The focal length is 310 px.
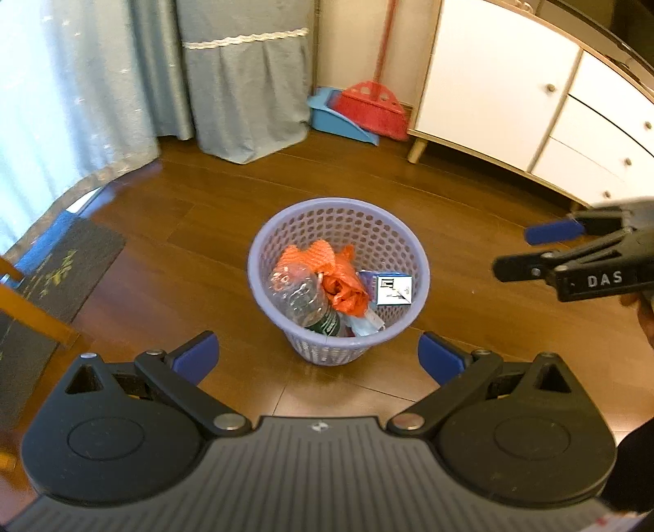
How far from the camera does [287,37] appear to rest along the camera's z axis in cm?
66.5

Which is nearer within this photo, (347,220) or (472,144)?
(347,220)

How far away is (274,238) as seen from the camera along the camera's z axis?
1.453 feet

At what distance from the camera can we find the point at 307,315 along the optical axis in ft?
1.258

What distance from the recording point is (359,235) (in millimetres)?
494

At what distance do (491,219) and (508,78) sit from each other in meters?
0.403

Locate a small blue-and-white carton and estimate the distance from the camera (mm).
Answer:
[393, 289], 379 mm

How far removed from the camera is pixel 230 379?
49.3 cm

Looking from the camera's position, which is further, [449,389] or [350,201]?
[350,201]

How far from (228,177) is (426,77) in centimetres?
61.7

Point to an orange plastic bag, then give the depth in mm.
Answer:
(346, 291), 413 mm

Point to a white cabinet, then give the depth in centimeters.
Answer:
(511, 90), 57.9 centimeters

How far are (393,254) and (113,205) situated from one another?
31.72 inches

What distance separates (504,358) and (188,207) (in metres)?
0.841

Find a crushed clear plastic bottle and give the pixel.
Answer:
[300,293]

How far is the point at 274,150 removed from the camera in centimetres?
90.7

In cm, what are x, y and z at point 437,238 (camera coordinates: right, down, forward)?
(28.3, -5.5, 71.6)

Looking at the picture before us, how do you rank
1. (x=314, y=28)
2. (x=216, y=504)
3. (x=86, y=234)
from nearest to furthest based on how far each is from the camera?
(x=216, y=504) → (x=86, y=234) → (x=314, y=28)

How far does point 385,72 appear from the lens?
92.0cm

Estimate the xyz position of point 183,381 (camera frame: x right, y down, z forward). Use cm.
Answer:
(-3.9, 3.3, 7.3)

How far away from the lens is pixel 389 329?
0.342 metres

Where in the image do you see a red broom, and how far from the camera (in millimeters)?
(374, 109), 940 millimeters

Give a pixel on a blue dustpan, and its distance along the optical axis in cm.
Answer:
(341,123), 92.9 cm
